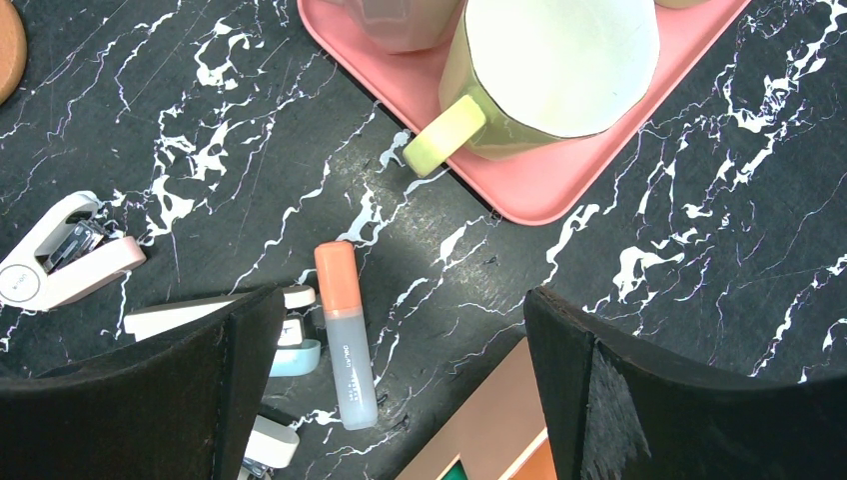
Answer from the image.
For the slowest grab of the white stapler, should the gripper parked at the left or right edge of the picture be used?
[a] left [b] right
b
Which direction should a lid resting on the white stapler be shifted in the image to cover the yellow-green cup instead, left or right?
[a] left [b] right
b
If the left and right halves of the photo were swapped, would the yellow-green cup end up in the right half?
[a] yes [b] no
b
